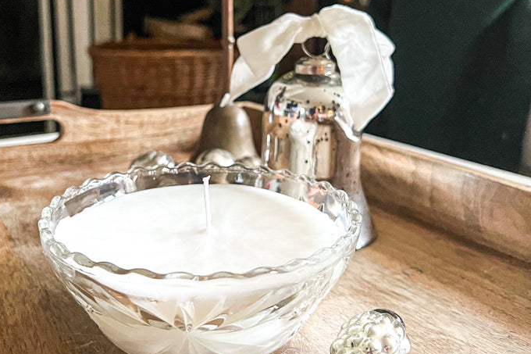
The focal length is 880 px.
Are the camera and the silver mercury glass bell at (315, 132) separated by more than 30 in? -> no
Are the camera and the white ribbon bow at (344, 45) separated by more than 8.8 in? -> yes
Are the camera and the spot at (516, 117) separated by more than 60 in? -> no
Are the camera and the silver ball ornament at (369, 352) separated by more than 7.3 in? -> yes
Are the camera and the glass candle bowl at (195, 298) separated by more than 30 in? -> no
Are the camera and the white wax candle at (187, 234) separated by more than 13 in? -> yes
